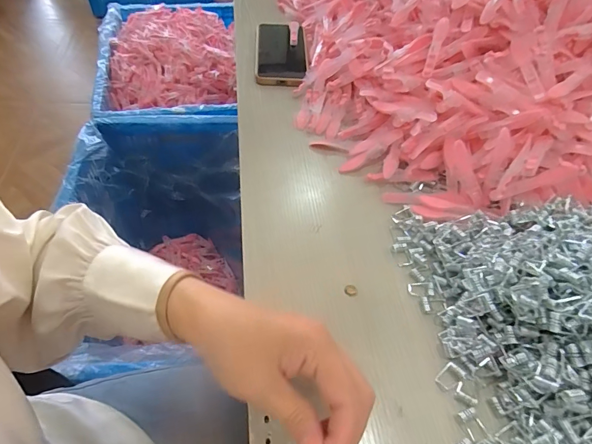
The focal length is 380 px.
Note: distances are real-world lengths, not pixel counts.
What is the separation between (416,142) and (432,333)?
0.206 meters

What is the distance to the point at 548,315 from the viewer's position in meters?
0.289

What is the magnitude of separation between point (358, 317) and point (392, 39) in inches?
15.24

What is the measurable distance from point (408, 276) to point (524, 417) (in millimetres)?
135

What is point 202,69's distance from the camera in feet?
3.698

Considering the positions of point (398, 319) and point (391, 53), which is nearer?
point (398, 319)

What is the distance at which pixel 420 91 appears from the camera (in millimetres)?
454

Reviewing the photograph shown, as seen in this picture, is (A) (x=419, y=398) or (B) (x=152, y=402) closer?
(A) (x=419, y=398)

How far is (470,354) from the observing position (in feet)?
1.017

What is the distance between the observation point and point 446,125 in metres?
0.410

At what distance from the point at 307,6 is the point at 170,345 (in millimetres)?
626

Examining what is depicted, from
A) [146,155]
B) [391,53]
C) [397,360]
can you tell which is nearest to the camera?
[397,360]

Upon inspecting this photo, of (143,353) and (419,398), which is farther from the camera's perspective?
(143,353)

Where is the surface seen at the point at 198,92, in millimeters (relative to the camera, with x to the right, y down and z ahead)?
(-288, -378, 1121)

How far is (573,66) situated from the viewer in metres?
0.427

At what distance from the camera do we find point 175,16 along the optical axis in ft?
4.116

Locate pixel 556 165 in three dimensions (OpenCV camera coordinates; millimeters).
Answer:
(253, -55, 389)

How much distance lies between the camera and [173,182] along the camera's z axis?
42.47 inches

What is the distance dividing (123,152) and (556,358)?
3.298 feet

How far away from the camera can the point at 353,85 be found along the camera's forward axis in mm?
518

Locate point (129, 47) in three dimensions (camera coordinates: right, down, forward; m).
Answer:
(-0.515, -0.541, 1.176)

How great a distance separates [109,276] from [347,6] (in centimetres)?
51.4

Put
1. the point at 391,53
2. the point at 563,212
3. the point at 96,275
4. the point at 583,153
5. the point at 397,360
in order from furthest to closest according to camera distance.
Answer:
the point at 391,53 > the point at 583,153 > the point at 563,212 > the point at 397,360 > the point at 96,275
